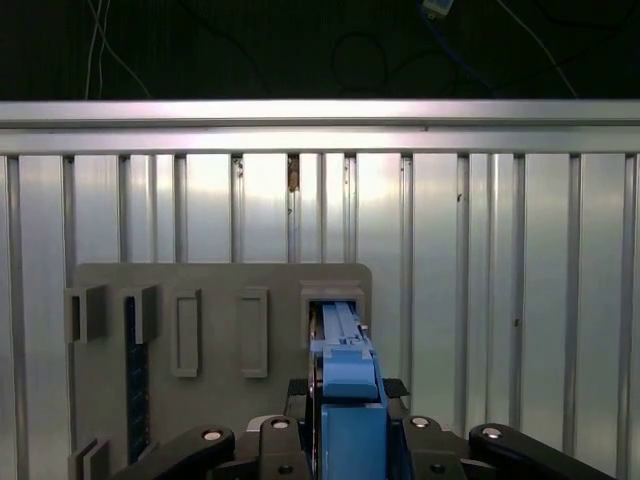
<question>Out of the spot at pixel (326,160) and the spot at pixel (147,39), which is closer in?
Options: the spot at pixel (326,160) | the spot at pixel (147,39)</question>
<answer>the spot at pixel (326,160)</answer>
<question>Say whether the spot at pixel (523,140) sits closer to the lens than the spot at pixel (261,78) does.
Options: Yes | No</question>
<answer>Yes</answer>
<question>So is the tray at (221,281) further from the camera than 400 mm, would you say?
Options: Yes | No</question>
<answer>No</answer>
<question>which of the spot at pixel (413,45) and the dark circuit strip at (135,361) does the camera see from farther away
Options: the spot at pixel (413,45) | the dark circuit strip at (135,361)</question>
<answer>the spot at pixel (413,45)</answer>
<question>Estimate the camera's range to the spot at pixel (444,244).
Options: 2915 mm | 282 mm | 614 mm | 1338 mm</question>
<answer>282 mm</answer>
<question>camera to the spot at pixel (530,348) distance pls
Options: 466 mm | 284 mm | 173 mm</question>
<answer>284 mm</answer>
